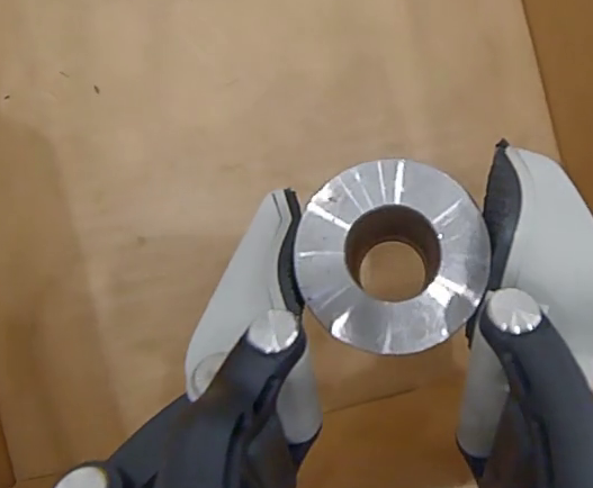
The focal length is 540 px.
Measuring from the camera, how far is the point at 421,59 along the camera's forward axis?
181 millimetres

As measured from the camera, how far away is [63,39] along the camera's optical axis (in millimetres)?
189

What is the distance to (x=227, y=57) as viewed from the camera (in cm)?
18.5

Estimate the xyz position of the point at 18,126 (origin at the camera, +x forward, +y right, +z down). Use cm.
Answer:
(19.1, -8.9, -3.8)

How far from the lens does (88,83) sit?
0.619 ft

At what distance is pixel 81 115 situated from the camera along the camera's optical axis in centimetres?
18.9

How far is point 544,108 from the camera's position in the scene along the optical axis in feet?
0.584

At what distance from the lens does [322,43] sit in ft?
0.600

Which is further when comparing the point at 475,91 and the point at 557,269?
the point at 475,91

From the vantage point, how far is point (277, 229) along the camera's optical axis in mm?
115

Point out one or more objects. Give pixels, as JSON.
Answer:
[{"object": "shiny metal ring", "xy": [394, 271]}]

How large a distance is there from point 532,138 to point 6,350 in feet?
0.613

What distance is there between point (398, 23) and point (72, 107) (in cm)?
11.2

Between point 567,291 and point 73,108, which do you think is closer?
point 567,291

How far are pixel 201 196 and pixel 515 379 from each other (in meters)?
0.131

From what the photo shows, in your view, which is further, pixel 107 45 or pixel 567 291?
pixel 107 45

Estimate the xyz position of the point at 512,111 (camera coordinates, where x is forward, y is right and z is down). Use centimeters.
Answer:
(17.9, 7.5, -4.7)
